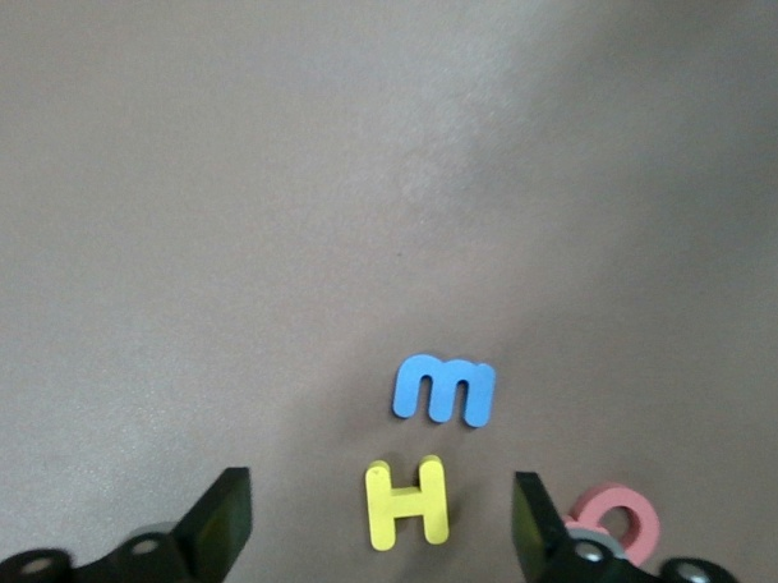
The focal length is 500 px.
<question>how much to move the arm left or right and up or down so it lines up with the pink letter at pixel x=616, y=522
(Unit: cm) Digits only. Count right and down as positive.</question>
<answer>9.2, 2.5</answer>
<question>Tell me the distance from the viewpoint to the pink letter at pixel x=616, y=522. (Unit: cm) Digits only.</question>
<answer>19.8</answer>
